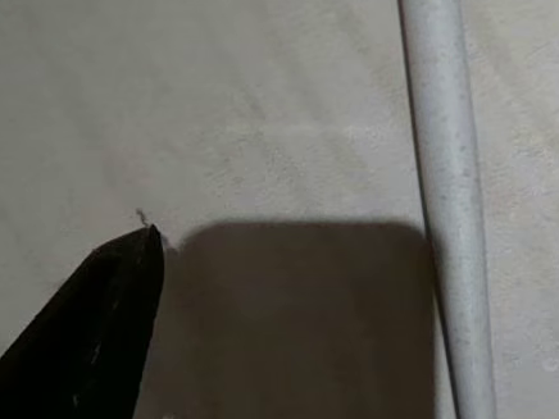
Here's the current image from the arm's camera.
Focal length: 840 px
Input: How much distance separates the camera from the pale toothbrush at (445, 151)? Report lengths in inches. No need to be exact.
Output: I'd say 6 inches.
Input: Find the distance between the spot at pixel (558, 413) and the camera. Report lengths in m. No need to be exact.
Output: Somewhere near 0.15 metres.
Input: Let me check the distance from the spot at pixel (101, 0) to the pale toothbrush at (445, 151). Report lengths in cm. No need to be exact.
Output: Around 7 centimetres.
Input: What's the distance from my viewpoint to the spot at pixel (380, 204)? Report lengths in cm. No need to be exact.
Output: Approximately 15 centimetres.
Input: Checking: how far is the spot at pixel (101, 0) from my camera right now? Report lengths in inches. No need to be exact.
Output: Roughly 6 inches.
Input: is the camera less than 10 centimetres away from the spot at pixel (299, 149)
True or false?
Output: False.
